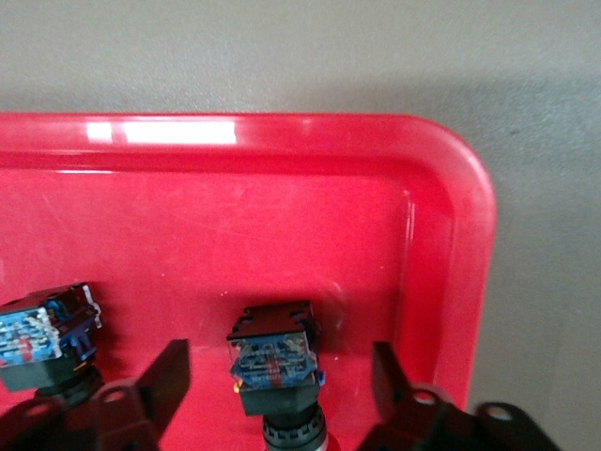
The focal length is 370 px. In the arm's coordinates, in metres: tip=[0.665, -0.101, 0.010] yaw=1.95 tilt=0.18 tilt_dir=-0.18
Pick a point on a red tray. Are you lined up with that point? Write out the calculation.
Red tray: at (194, 218)
Where the gripper would land: (280, 367)
Gap right in the image ~ -0.038 m
Gap up in the image ~ 0.067 m
Image right, in the arm's axes = (cos(yaw), sin(yaw)) = (cos(1.95), sin(1.95)) = (-0.370, 0.929)
Image up, in the arm's axes = (-sin(yaw), cos(yaw)) = (-0.929, -0.370)
Move = gap right * image right + gap up * image up = -0.038 * (-0.370, 0.929) + 0.067 * (-0.929, -0.370) = (-0.048, -0.060) m
New position = tip + move = (0.665, -0.101) + (-0.048, -0.060) = (0.617, -0.161) m
Length of the move = sqrt((-0.048)**2 + (-0.060)**2) = 0.077 m
Lined up (within 0.02 m)? 0.077 >= 0.02, so no
